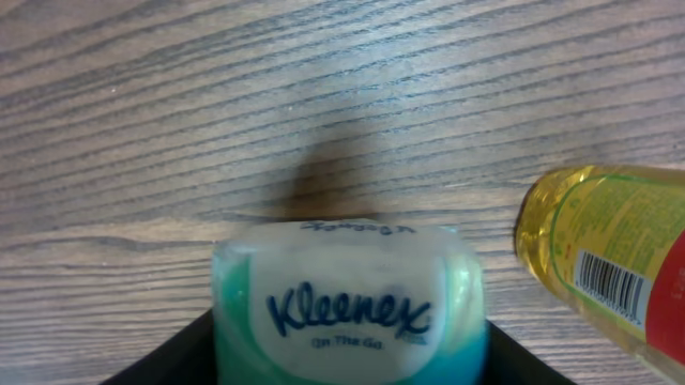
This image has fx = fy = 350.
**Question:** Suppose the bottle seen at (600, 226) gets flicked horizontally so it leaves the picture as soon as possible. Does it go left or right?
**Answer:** right

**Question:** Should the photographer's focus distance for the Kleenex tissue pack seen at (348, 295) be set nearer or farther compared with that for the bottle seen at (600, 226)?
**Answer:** nearer

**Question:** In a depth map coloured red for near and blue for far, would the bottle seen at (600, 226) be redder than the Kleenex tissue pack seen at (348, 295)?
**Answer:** no

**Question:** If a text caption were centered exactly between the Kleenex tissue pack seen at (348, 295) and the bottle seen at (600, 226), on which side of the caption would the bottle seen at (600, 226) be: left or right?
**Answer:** right

